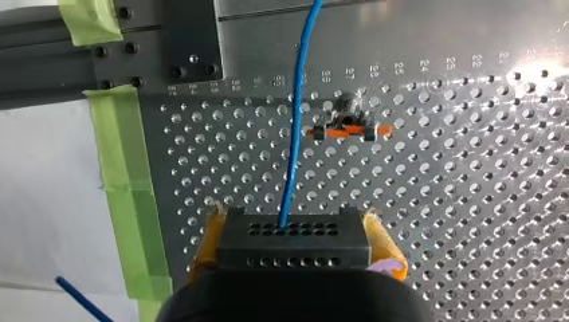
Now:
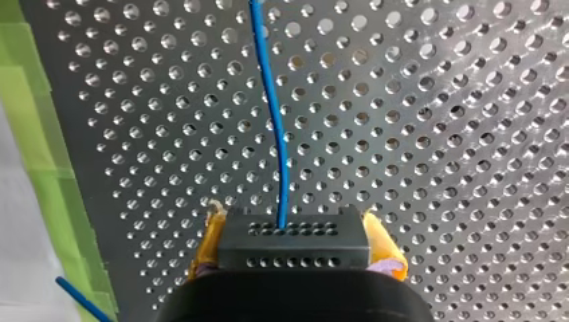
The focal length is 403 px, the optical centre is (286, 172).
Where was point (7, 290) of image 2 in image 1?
out of view
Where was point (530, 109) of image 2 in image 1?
out of view
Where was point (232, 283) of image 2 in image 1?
on the gripper
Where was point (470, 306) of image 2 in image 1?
out of view
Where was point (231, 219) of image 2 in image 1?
on the gripper
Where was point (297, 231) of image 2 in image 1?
on the gripper
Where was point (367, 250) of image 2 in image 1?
on the gripper
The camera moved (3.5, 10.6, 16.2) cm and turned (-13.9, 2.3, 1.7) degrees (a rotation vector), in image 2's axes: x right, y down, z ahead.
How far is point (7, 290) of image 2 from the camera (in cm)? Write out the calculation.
Match in image 1: out of view, so can't triangulate
Depth ≈ 39.5 cm
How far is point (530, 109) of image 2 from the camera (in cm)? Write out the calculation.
Match in image 1: out of view, so can't triangulate
Depth ≈ 25.5 cm
